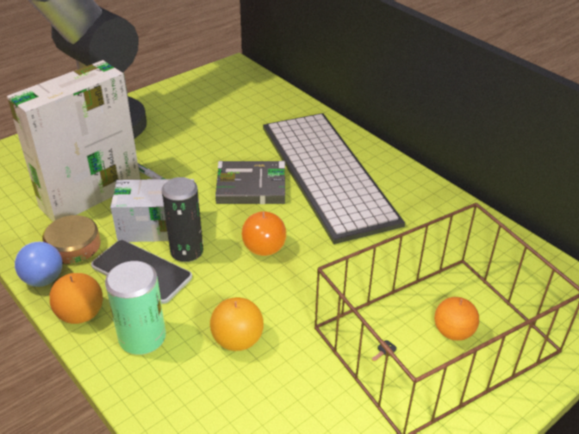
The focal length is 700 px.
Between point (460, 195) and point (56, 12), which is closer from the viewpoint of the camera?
point (56, 12)

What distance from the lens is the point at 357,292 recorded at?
1061 mm

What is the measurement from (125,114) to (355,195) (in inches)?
16.10

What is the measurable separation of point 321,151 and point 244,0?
46.8 cm

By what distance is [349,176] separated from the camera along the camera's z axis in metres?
1.254

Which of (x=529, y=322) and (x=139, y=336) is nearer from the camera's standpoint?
(x=529, y=322)

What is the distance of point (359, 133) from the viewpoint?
1.389 m

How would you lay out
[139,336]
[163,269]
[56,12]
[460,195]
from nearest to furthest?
1. [139,336]
2. [163,269]
3. [56,12]
4. [460,195]

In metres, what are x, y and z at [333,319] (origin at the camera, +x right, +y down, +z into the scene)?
(0.063, 0.148, 1.012)

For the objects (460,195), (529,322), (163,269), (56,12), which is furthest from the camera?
(460,195)

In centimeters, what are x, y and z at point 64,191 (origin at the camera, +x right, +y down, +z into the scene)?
(-36.7, -4.1, 114.8)

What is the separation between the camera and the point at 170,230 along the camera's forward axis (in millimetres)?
1066

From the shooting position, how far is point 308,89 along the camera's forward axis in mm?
1512

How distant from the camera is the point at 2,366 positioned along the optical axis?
6.406ft

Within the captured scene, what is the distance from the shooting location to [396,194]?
1243mm

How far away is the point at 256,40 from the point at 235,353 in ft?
2.801

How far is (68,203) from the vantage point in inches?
45.93

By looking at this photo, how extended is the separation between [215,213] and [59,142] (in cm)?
27.5

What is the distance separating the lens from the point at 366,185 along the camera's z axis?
1233 mm

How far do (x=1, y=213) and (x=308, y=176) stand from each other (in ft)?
1.728

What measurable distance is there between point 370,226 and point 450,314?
244 millimetres

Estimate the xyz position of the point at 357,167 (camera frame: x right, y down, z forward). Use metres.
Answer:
(0.123, -0.090, 1.274)

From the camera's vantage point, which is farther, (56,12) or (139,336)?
(56,12)
